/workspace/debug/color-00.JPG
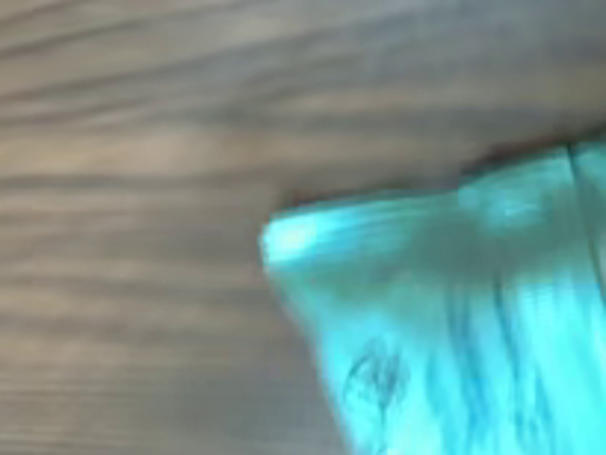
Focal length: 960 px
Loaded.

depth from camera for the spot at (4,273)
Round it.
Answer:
20 centimetres
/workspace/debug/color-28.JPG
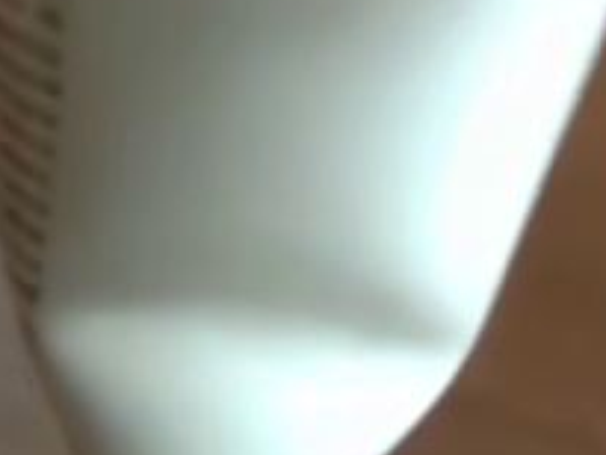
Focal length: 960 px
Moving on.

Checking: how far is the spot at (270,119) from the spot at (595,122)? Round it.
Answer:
35 centimetres
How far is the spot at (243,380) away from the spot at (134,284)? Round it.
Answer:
1 centimetre
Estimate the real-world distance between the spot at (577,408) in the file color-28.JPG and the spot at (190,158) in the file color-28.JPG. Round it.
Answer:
32 centimetres
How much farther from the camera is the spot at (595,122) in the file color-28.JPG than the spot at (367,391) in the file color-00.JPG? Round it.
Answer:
22 centimetres
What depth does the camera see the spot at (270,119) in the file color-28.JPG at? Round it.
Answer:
6 centimetres
